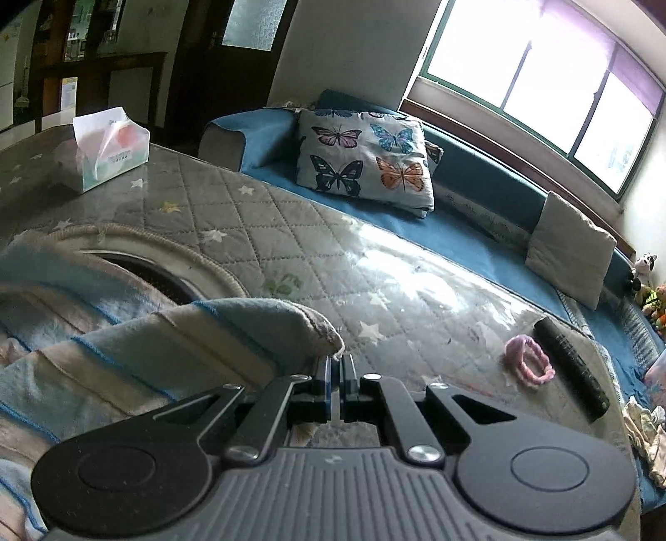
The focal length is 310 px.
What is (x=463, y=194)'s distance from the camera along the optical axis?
4.954 ft

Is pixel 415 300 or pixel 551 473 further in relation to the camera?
pixel 415 300

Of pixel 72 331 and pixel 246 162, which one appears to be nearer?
pixel 72 331

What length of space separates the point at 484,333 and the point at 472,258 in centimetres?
104.7

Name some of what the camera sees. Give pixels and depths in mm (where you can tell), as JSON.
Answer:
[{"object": "window", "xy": [533, 79]}, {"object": "cover", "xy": [291, 233], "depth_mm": 339}, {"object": "tissue box", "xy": [110, 148], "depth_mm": 291}, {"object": "pink hair tie", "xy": [528, 360]}, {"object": "blue bench", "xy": [470, 233], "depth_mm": 1442}, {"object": "plain grey cushion", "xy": [570, 246], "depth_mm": 1338}]

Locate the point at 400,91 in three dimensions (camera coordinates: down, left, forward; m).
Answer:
(-1.113, -0.382, 1.469)

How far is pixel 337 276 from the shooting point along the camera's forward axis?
1.006ft

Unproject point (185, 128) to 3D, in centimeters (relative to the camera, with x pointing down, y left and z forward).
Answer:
(-126.4, 116.9, 201.6)

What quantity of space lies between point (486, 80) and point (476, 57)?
20.3cm

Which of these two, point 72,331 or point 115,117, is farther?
point 115,117

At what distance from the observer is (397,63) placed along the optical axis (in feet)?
4.515

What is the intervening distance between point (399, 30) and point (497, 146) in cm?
97.6

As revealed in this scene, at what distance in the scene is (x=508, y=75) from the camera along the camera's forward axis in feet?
5.506

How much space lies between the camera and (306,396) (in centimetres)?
9.7

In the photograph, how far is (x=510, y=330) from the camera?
0.334 m

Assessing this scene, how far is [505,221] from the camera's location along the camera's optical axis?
4.896 feet

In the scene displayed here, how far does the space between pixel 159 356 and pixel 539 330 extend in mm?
419

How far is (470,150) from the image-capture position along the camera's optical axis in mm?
1422
